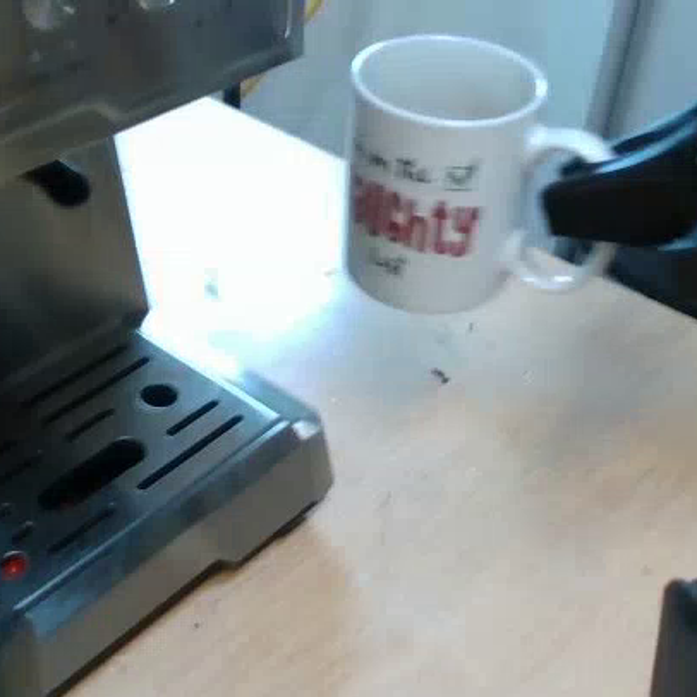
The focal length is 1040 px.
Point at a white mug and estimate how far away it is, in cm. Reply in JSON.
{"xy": [447, 146], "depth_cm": 40.5}
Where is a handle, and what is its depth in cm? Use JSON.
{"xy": [546, 141], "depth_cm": 41.9}
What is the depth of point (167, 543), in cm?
43.5
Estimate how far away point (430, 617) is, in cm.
48.0
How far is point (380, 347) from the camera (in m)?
0.625
